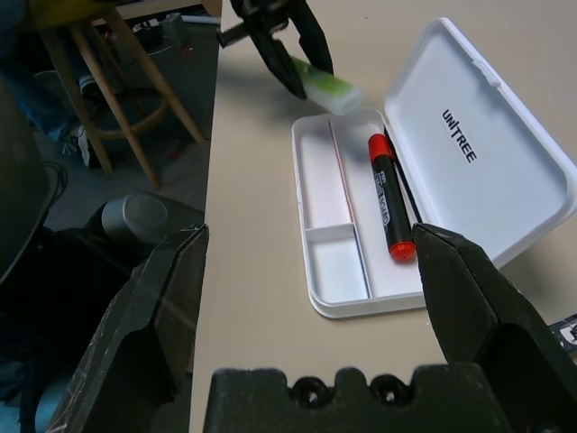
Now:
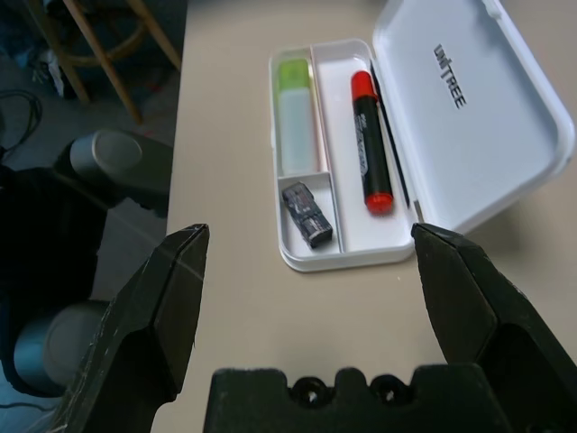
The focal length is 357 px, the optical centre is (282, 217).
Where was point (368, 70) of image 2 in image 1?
[383, 133]
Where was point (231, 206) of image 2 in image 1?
[261, 257]
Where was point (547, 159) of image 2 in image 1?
[559, 202]
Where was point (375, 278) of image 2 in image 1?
[404, 323]
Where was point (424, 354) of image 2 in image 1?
hidden
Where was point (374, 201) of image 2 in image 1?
[398, 249]
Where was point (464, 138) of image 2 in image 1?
[479, 188]
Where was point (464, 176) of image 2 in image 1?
[483, 222]
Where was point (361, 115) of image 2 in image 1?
[381, 171]
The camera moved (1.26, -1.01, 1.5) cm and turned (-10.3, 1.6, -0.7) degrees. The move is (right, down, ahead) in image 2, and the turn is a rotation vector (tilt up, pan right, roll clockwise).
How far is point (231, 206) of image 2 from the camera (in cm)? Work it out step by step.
Match in image 1: (261, 257)
Lens distortion: small
With the camera's turn undone = (261, 257) rotated by (10.3, -1.6, 0.7) degrees = (251, 192)
Parallax in x = 251 - 231 = 20 px
Pixels from centre = 251 - 282 = -31 px
Depth = (focal length * move right - pixels from centre * move ahead) / parallax = (357 * 1.26 - (-31) * 1.5) / 20 = (449.82 - (-46.5)) / 20 = 496.32 / 20 = 24.8 cm
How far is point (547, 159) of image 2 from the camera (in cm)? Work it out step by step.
Match in image 1: (559, 202)
Lens distortion: small
With the camera's turn undone = (559, 202) rotated by (10.3, -1.6, 0.7) degrees = (550, 141)
Parallax in y = 141 - 159 = -18 px
Pixels from centre = 141 - 217 = -76 px
Depth = (focal length * move down - pixels from centre * move ahead) / parallax = (357 * (-1.01) - (-76) * 1.5) / (-18) = (-360.57 - (-114)) / (-18) = -246.57 / (-18) = 13.7 cm
